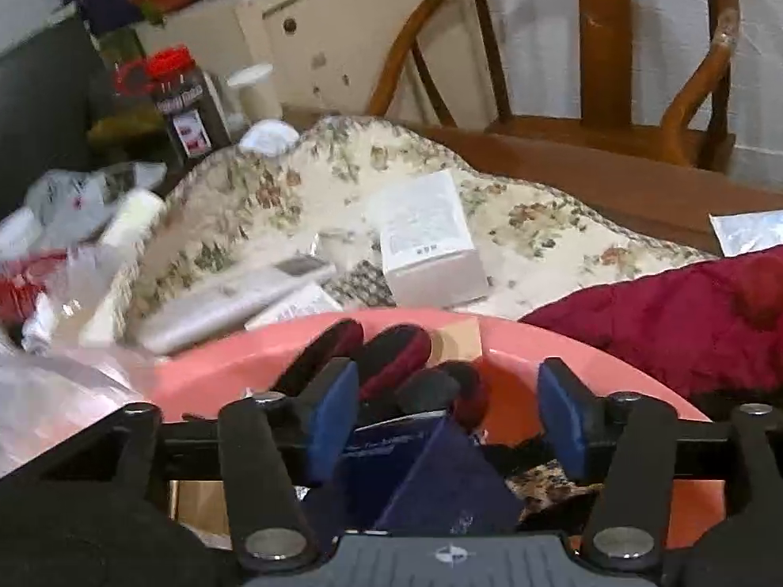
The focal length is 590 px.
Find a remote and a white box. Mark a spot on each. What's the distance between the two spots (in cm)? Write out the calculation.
Remote: at (244, 299), depth ≈ 40.1 cm
White box: at (430, 243), depth ≈ 40.1 cm
Gap in the image plane ≈ 13.9 cm
Depth gap = 40.1 − 40.1 = 0.0 cm
Distance = √(gap in the image plane² + depth gap²) = √(13.9² + 0.0²) = 13.9 cm
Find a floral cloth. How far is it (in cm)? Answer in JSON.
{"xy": [291, 192], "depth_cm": 51.6}
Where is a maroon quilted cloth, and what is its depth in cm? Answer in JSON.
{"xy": [719, 318], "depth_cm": 30.1}
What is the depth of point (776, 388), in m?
0.263
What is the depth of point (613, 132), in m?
1.195
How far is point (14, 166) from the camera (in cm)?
87.3
